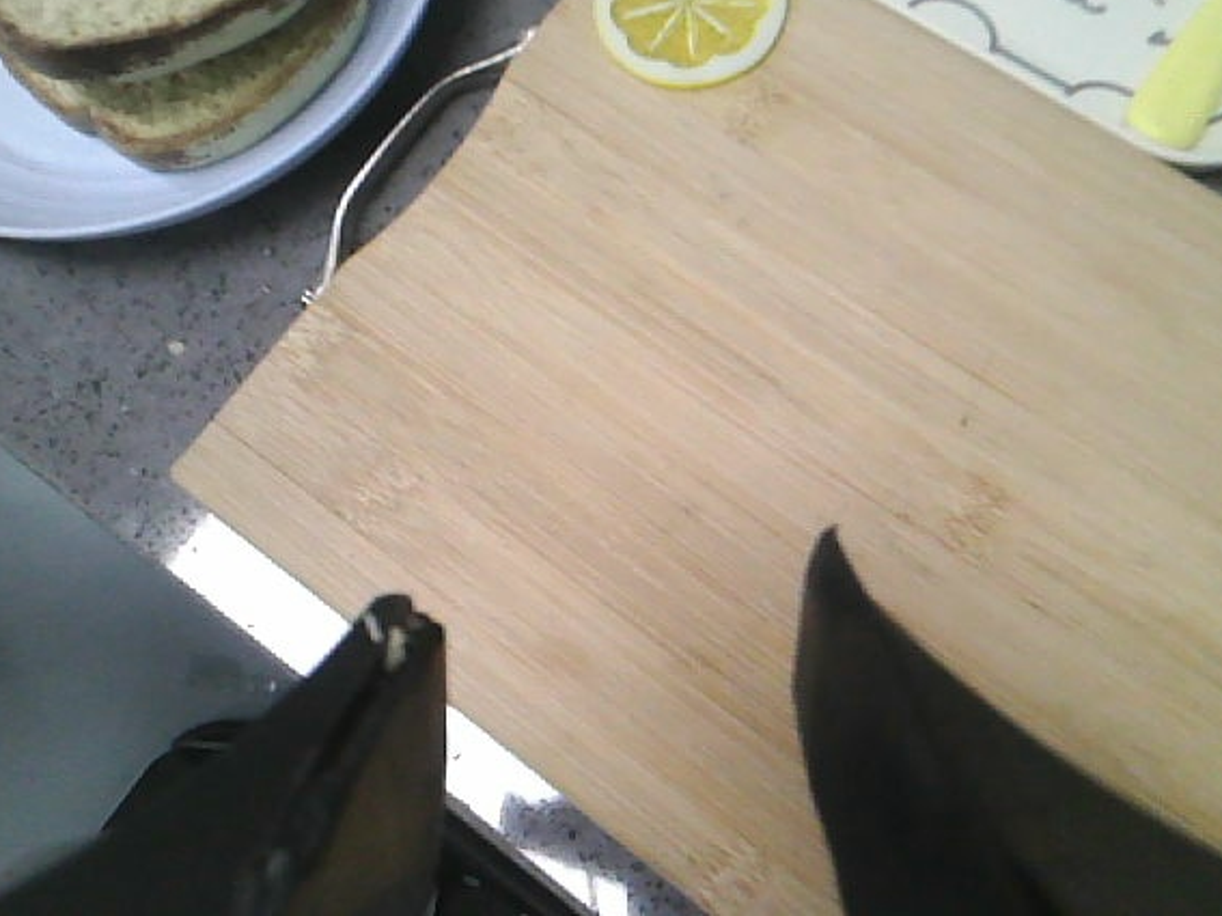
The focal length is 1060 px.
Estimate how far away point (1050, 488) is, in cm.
28.2
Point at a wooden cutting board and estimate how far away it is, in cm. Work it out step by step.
Location: (854, 289)
Endpoints: (608, 825), (1147, 158)
Apparent size = sqrt((1147 - 608)^2 + (825 - 158)^2) = 858 px
Actual size: about 23.8 cm
Depth = focal length * actual size / apparent size = 1060 * 23.8 / 858 = 29.4 cm
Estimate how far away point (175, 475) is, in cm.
29.8
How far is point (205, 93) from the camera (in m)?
0.326
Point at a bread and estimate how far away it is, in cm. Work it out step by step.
Location: (179, 119)
Endpoints: (66, 119), (364, 12)
Apparent size = sqrt((364 - 66)^2 + (119 - 12)^2) = 317 px
Actual size: about 9.8 cm
Depth = focal length * actual size / apparent size = 1060 * 9.8 / 317 = 32.8 cm
